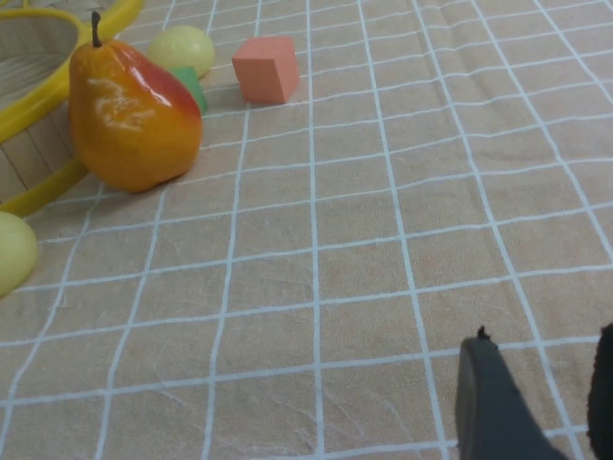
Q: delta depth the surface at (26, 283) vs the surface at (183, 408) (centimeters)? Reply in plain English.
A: The depth of the surface at (26, 283) minus the depth of the surface at (183, 408) comes out to 8.2 cm.
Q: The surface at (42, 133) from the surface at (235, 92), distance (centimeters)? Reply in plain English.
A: The straight-line distance between the surface at (42, 133) and the surface at (235, 92) is 15.0 cm.
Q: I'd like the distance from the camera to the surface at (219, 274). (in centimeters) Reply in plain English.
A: The camera is separated from the surface at (219, 274) by 31.6 cm.
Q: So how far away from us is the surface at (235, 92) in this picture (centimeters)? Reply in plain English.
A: The depth of the surface at (235, 92) is 46.5 cm.
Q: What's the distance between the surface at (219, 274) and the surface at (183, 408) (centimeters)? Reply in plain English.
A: The direct distance between the surface at (219, 274) and the surface at (183, 408) works out to 8.1 cm.
